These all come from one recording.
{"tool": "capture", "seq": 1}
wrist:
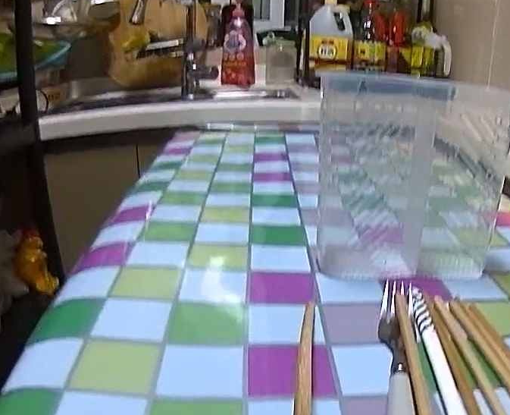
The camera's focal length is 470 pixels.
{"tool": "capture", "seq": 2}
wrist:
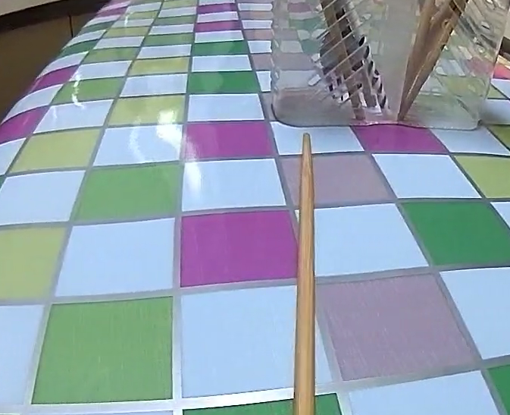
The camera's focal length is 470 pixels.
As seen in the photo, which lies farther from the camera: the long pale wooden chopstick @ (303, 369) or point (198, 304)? point (198, 304)
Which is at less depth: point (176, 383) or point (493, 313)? point (176, 383)
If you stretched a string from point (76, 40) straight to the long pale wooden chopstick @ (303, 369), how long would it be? ~471 mm
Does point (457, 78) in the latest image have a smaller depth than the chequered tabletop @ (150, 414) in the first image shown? no
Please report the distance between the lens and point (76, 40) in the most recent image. ~478 mm
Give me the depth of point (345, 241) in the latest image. ~191 mm
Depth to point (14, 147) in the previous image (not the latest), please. ~811 mm
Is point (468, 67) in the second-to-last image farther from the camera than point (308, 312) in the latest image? yes
